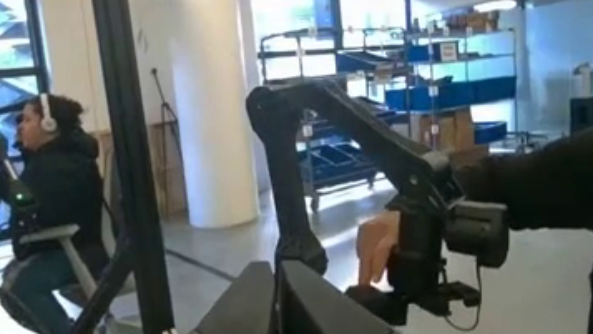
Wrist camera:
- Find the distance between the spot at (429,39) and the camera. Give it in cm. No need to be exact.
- around 560 centimetres
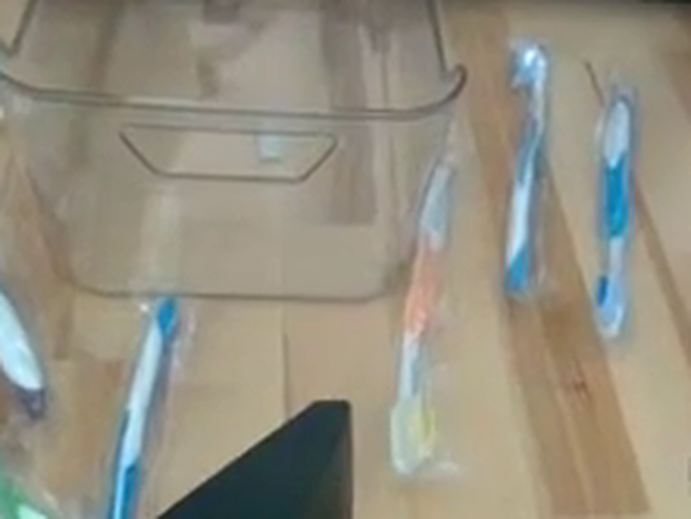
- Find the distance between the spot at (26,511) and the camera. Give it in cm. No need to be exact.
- around 34 centimetres
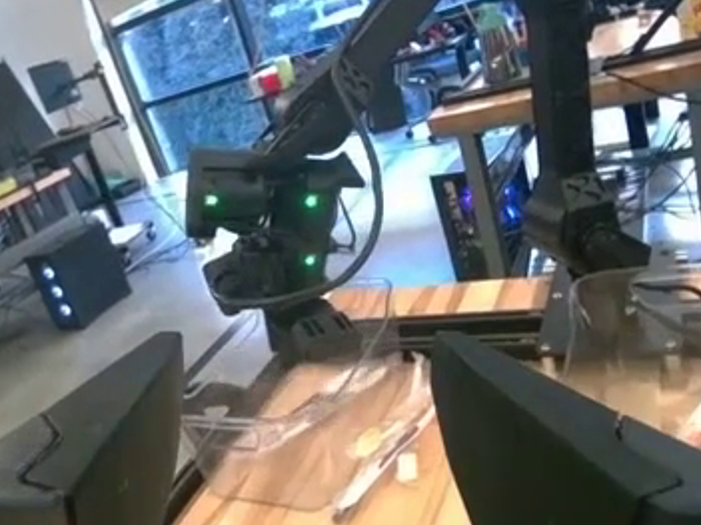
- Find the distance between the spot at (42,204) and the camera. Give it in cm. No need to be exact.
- around 379 centimetres
